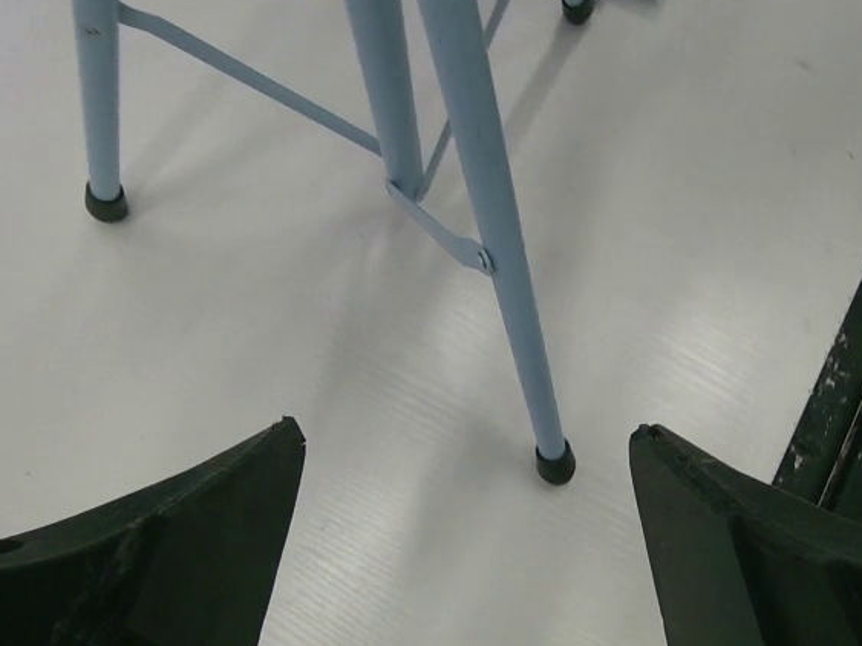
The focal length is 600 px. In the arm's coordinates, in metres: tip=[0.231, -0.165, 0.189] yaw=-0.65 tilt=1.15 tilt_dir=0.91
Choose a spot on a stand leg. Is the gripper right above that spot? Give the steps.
Stand leg: pixel (450, 14)
Spot straight below the gripper: (474, 490)
Error right in the picture: about -0.004 m
Error up in the picture: about 0.091 m
Picture right, in the arm's axes = (cos(yaw), sin(yaw)) = (cos(-0.65), sin(-0.65)) = (0.796, -0.605)
Picture up, in the arm's axes = (-sin(yaw), cos(yaw)) = (0.605, 0.796)
Move = error right * picture right + error up * picture up = -0.004 * (0.796, -0.605) + 0.091 * (0.605, 0.796) = (0.052, 0.075) m
Target = tip + move = (0.231, -0.165) + (0.052, 0.075) = (0.283, -0.090) m
Length of the move = sqrt(0.052^2 + 0.075^2) = 0.091 m
Lined up (within 0.02 m)? 0.091 >= 0.02, so no
